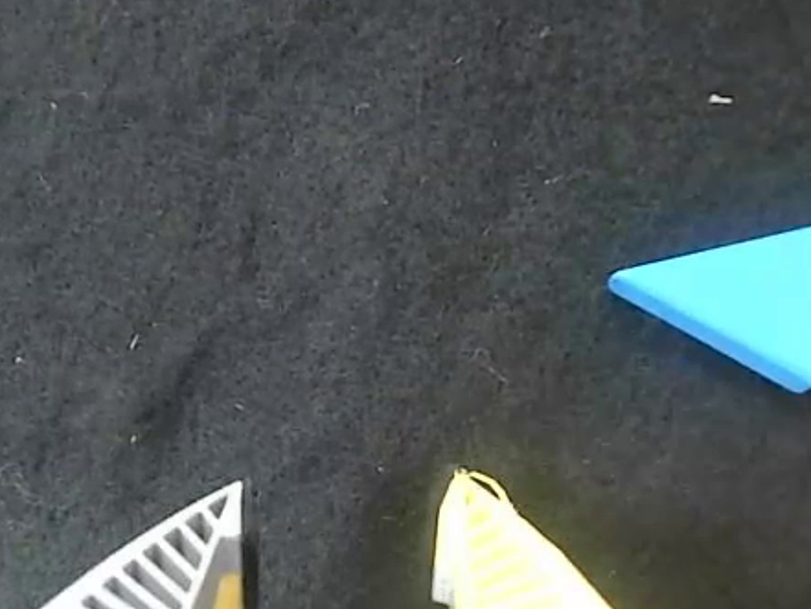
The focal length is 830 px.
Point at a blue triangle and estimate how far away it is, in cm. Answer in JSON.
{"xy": [778, 297], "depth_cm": 12.6}
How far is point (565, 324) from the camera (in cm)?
14.1
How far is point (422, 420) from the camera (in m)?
0.14
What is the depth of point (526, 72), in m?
0.15
